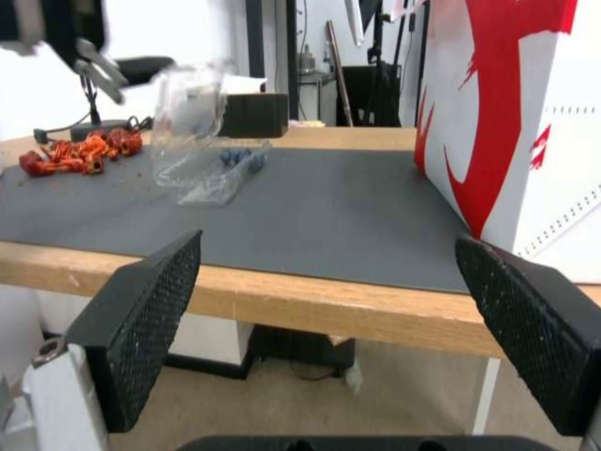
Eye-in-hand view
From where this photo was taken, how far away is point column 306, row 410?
About 108.6cm from the camera.
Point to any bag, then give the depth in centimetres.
column 515, row 124, 21.8cm
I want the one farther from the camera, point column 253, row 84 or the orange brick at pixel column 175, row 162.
I don't see an orange brick.
